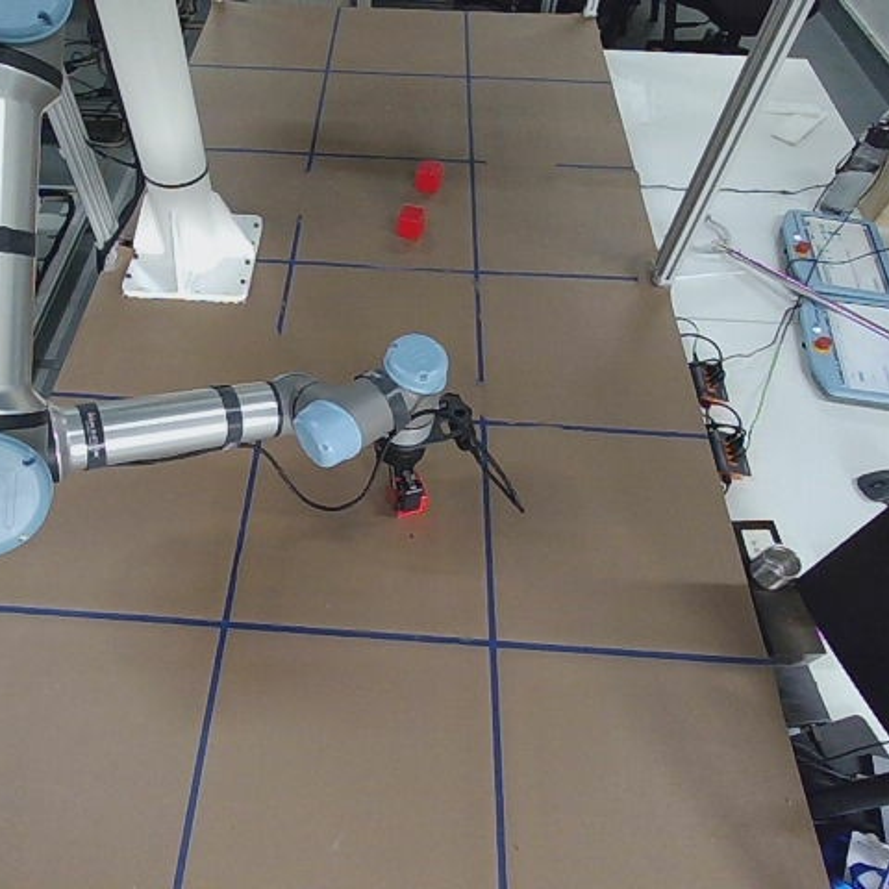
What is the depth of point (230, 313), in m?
1.392
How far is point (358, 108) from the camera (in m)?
1.842
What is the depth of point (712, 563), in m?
1.079
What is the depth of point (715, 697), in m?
0.962
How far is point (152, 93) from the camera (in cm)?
112.7
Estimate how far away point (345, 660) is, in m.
0.993
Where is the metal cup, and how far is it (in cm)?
(773, 567), 108.5 cm
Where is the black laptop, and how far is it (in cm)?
(880, 599), 85.7 cm
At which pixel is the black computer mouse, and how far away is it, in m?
(886, 486), 1.258 m
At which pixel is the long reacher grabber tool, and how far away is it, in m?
(763, 267), 1.617 m
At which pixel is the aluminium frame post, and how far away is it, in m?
(778, 28), 1.020 m
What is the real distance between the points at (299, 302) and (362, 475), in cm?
43.4
